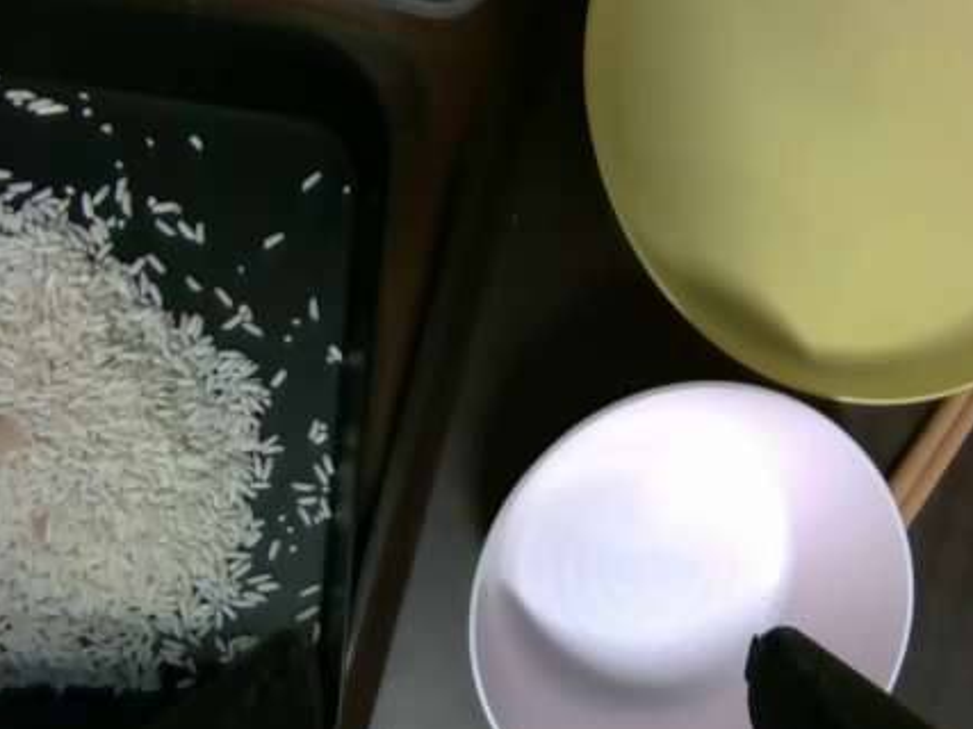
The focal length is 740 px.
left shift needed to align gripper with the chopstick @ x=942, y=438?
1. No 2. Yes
1
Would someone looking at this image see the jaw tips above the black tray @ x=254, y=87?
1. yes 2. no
2
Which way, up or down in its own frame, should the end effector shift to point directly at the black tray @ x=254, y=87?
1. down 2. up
2
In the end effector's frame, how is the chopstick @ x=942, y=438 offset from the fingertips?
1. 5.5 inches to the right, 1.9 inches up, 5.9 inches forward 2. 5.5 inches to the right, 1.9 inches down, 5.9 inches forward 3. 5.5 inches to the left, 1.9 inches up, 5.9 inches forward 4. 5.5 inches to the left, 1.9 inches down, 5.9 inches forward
2
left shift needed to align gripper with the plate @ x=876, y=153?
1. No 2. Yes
1
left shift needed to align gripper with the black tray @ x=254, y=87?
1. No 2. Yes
2
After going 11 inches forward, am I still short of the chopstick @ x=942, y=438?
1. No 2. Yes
1
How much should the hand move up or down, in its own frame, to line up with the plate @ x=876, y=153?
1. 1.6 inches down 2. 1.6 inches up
2
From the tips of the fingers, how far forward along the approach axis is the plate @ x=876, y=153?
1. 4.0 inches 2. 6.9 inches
2
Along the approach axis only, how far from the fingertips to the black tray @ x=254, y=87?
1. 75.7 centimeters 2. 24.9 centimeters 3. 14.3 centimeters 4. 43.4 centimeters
3
